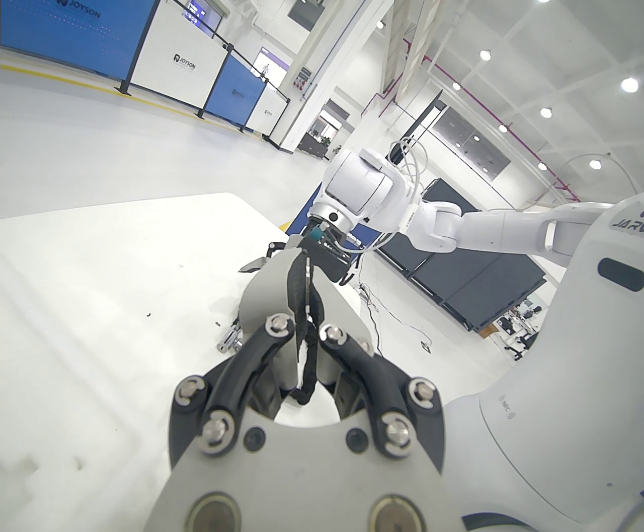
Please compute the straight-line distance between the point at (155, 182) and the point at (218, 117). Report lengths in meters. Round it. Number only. 3.59
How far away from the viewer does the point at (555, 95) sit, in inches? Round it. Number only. 158
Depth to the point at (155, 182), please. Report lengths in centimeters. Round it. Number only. 173
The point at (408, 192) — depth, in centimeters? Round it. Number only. 40
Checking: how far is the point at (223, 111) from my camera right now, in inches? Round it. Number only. 162
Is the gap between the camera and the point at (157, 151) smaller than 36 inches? No.
